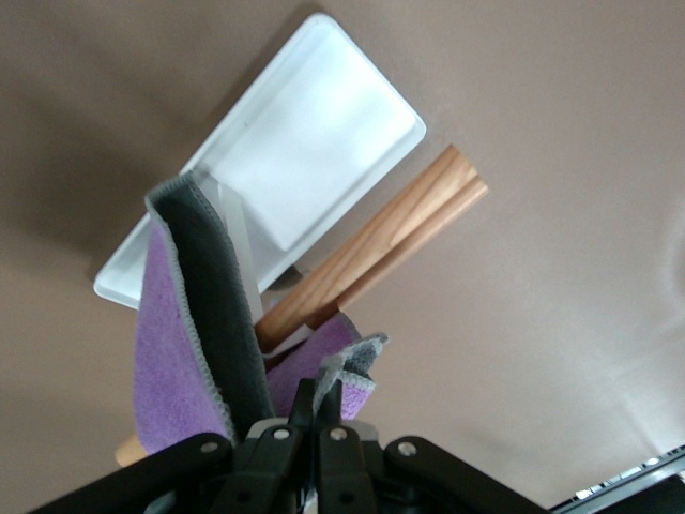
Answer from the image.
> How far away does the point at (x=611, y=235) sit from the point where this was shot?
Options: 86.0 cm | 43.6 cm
43.6 cm
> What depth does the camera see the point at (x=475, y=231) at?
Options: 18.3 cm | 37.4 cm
37.4 cm
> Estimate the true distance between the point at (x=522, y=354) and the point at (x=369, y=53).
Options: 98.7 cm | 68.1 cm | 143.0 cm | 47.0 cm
47.0 cm
